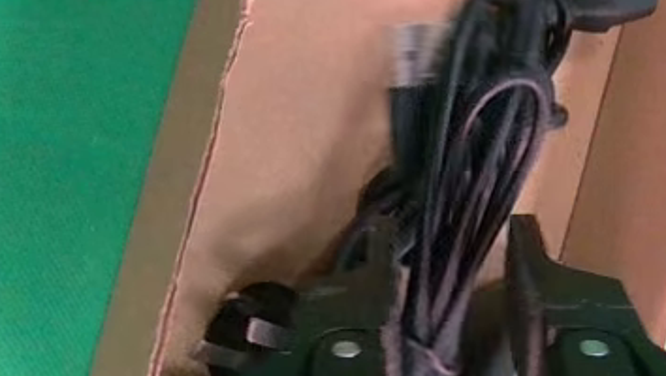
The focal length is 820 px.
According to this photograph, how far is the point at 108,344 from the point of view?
0.722 feet

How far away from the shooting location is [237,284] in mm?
237

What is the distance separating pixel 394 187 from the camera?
24.9 cm

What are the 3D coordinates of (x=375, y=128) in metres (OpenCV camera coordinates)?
(0.014, -0.018, 0.257)

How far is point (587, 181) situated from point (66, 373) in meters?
0.20

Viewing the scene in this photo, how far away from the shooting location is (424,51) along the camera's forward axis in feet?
0.86

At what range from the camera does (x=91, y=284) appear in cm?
22.4

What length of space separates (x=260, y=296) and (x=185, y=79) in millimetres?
63

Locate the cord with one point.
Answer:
(482, 119)

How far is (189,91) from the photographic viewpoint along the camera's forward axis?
0.717 feet

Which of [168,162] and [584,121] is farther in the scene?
[584,121]

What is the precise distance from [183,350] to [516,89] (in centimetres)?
11.7

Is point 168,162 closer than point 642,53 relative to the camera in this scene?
Yes

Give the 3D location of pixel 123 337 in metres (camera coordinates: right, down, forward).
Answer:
(-0.054, 0.039, 0.215)

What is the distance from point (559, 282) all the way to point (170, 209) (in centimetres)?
11.7

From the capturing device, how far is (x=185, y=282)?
228 millimetres

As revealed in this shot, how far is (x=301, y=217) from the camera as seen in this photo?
0.806ft
